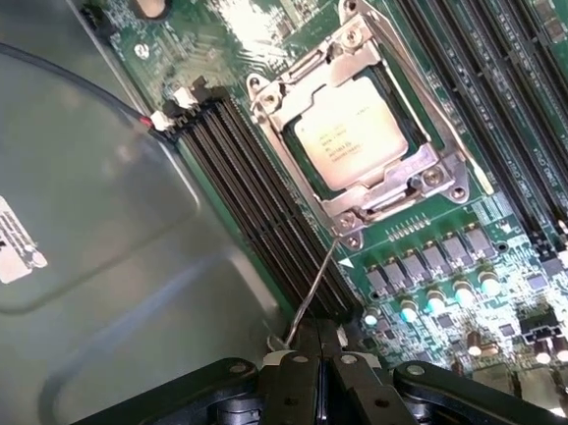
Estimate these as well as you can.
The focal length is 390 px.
Q: What depth would a depth sensor at the camera report for the small square silver-topped cpu near column 351, row 132?
A) 5.2 centimetres
B) 2.8 centimetres
C) 9.6 centimetres
D) 17.7 centimetres
A: D
Q: Now determine: the surface at column 207, row 88 or the surface at column 159, row 353, which is farther from the camera?
A) the surface at column 159, row 353
B) the surface at column 207, row 88
A: B
Q: how far away is the green motherboard near column 444, row 269 from the camera in this shot
A) 2.4 centimetres
B) 18.7 centimetres
C) 4.8 centimetres
D) 9.5 centimetres
A: B
Q: Tell me how far it is between the small square silver-topped cpu near column 351, row 132 and the surface at column 6, row 95.
A) 14.7 centimetres
B) 24.4 centimetres
A: A
Q: What's the z-distance of the surface at column 392, row 400 from the camera?
A) 4.6 centimetres
B) 8.3 centimetres
A: B
